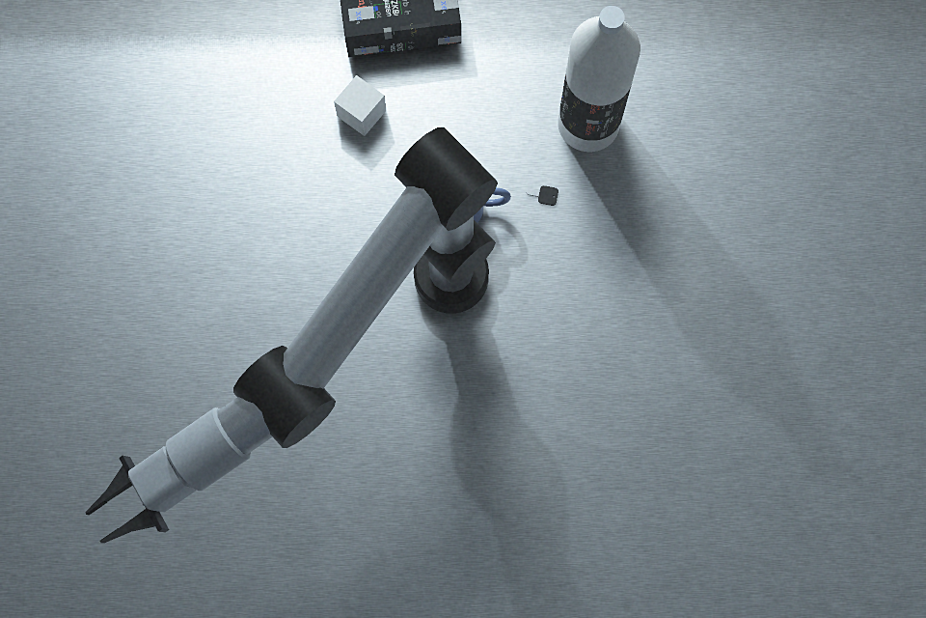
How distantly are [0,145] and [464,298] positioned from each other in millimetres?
699

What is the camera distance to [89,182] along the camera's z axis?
73.78 inches

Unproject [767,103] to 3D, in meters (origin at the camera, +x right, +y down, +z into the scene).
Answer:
(0.435, -0.293, 1.907)

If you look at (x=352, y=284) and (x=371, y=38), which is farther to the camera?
(x=371, y=38)

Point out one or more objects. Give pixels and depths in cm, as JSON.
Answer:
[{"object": "cube", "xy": [360, 105], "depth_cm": 185.1}]

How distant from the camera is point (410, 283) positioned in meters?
1.83

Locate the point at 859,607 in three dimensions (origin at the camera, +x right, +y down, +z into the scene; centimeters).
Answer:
(50.9, 38.3, 171.3)

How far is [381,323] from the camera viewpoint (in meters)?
1.82

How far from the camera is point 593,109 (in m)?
1.75

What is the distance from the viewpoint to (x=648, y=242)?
1849mm

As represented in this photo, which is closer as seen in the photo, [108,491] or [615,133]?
[108,491]

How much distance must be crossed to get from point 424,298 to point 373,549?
339mm

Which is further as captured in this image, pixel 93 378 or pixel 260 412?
pixel 93 378

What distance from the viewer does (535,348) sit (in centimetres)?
180.8

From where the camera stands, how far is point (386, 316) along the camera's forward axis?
182.0 centimetres

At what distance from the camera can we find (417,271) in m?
1.80

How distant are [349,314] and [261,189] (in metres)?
0.48

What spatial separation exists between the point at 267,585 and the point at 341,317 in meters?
0.46
